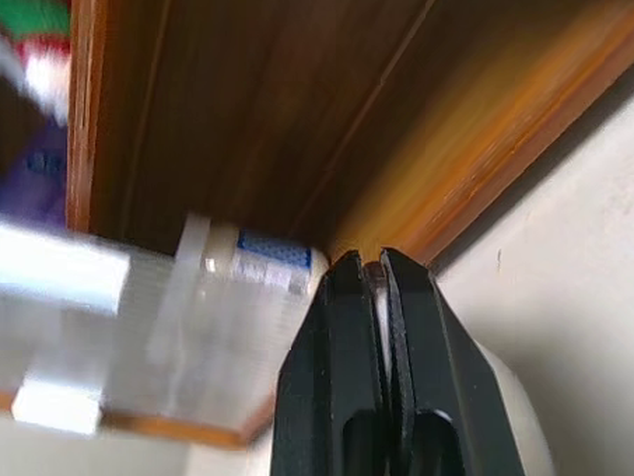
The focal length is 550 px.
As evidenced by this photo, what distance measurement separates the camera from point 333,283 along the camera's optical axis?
0.287ft

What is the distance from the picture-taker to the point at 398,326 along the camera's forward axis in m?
0.079

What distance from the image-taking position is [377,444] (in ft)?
0.226

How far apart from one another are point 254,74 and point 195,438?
0.293 m

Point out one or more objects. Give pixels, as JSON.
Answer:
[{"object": "blue label", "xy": [254, 254]}]

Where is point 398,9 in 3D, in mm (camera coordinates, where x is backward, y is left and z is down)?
(-289, -43, -121)

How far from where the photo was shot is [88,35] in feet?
0.605

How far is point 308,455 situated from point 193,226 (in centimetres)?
23.7

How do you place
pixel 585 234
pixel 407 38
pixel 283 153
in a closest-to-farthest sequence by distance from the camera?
pixel 585 234 → pixel 407 38 → pixel 283 153

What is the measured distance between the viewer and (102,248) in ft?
0.889

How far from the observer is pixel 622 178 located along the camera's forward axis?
16.8 centimetres

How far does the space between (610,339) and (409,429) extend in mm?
118

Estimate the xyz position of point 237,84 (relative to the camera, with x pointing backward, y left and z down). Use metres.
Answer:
(-0.344, 0.050, -0.096)

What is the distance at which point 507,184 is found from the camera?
21.3 centimetres

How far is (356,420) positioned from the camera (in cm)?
6.9

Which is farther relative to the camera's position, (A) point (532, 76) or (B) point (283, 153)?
(B) point (283, 153)

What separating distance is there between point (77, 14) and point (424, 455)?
17.5 cm

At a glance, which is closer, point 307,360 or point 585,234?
point 307,360
